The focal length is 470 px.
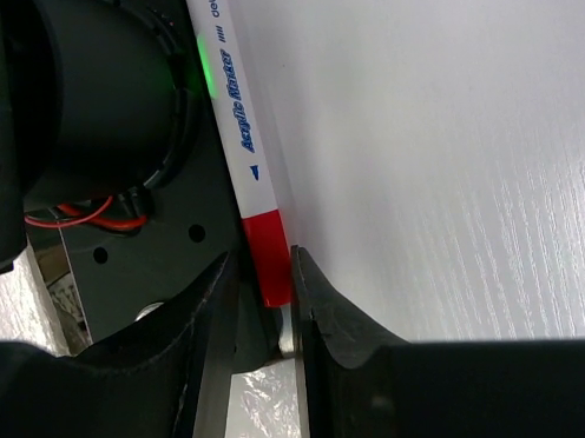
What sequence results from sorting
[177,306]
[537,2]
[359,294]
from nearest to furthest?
[177,306] < [537,2] < [359,294]

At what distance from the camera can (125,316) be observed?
0.523ft

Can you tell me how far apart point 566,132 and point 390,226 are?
5.4cm

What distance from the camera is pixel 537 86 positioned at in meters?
0.13

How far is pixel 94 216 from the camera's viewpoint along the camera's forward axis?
151mm

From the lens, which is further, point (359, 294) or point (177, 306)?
point (359, 294)

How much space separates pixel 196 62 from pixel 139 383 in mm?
106

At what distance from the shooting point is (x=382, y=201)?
0.14 m

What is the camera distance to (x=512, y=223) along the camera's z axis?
0.13 m

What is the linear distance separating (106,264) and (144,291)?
0.02m

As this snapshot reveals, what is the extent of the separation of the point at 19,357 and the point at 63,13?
0.260 ft

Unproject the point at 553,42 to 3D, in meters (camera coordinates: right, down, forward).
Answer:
(0.070, -0.047, 0.123)

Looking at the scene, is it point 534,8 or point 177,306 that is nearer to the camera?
point 177,306

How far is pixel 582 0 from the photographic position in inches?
4.69

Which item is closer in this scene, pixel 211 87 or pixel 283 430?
pixel 211 87

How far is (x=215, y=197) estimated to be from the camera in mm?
143

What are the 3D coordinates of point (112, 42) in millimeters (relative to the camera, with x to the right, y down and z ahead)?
(-42, -41, 104)

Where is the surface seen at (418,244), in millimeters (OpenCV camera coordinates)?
(38, 8, 142)

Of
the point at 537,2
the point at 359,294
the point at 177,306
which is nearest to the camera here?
the point at 177,306

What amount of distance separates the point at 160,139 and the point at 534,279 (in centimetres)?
11.3

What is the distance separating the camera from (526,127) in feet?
0.42

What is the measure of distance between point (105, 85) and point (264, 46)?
6.1 cm

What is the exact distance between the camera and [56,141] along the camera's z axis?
0.09 metres
